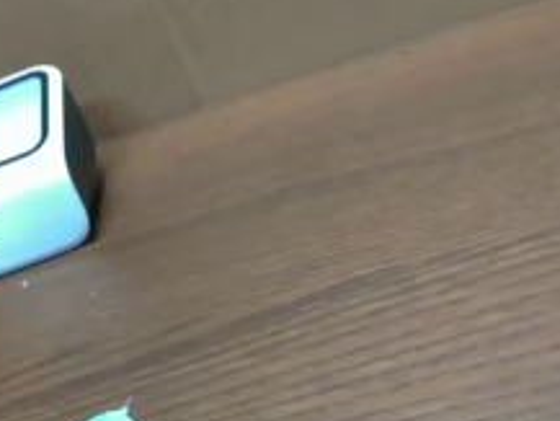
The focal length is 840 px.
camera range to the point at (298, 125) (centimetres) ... 56.7
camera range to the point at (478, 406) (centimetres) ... 32.7
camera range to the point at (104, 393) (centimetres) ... 41.3
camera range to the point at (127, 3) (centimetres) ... 60.9
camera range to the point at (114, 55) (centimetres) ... 63.4
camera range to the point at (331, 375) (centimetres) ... 36.8
